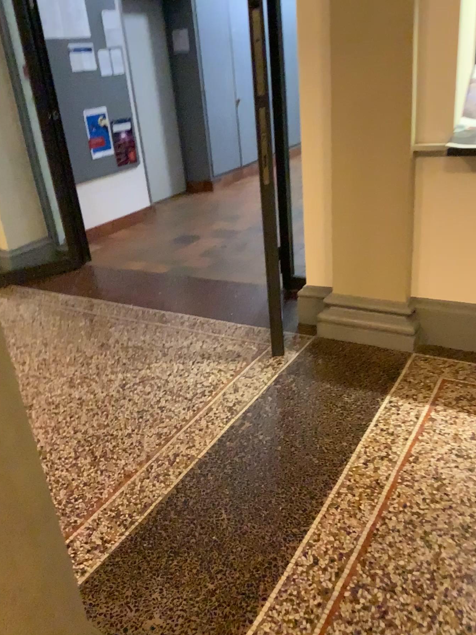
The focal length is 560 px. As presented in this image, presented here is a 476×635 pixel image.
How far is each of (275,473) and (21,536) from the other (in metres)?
1.31

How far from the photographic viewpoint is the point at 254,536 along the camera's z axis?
1.82m

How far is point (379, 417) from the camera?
2349 mm

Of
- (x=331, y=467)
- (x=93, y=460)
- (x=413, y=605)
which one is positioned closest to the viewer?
(x=413, y=605)

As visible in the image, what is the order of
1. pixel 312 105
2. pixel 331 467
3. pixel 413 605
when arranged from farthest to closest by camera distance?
pixel 312 105
pixel 331 467
pixel 413 605

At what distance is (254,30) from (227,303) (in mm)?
1754

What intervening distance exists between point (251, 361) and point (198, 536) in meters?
1.19

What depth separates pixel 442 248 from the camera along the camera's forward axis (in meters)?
2.71

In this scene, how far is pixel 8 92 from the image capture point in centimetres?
424

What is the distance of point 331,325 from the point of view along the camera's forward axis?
3.04 metres

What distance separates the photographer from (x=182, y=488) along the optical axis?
206 centimetres

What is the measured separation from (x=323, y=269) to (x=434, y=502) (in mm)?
1458

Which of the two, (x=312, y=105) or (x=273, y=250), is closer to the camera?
(x=312, y=105)

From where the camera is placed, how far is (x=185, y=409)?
8.37 feet

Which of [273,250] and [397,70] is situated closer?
[397,70]

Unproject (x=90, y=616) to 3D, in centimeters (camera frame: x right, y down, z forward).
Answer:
(-41, 83, 157)

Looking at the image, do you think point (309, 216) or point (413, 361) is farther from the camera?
point (309, 216)

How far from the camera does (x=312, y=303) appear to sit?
312 cm

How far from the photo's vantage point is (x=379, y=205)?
8.91ft

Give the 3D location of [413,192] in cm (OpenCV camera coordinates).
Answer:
(83, -59, 268)

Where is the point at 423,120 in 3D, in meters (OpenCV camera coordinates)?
(0.83, -0.88, 2.52)

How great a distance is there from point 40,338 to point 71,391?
31.3 inches

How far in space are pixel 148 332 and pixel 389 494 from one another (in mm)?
1854
